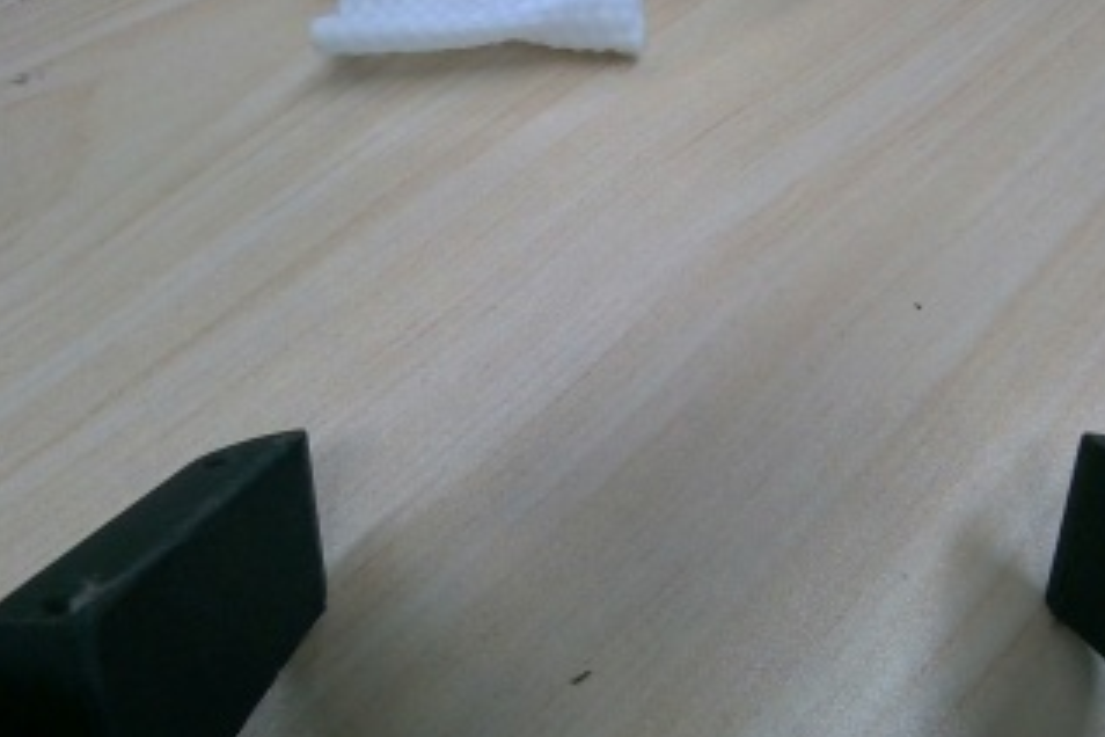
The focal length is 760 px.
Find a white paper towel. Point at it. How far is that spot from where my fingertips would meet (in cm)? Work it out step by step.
Where the fingertips would meet: pixel (687, 450), depth: about 11.2 cm
White paper towel: pixel (432, 29), depth: about 13.1 cm
Ahead = object depth - fingertip depth = 13.1 - 11.2 = 1.9 cm
Right of the fingertips: about -4.3 cm
Down from the fingertips: about -7.2 cm
Distance = sqrt(ahead^2 + right^2 + down^2) = sqrt(1.9^2 + (-4.3)^2 + (-7.2)^2) = 8.6 cm
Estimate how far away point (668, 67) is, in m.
0.142
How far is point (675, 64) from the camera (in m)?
0.142
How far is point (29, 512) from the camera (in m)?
0.102
